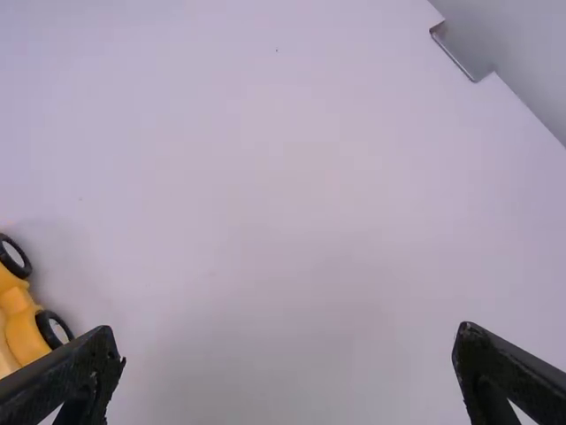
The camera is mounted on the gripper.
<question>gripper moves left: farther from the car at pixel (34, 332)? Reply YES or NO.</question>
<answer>NO</answer>
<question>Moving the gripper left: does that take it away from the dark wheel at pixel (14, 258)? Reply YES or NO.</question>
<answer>NO</answer>
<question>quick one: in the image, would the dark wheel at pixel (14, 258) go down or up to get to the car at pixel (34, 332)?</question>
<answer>down</answer>
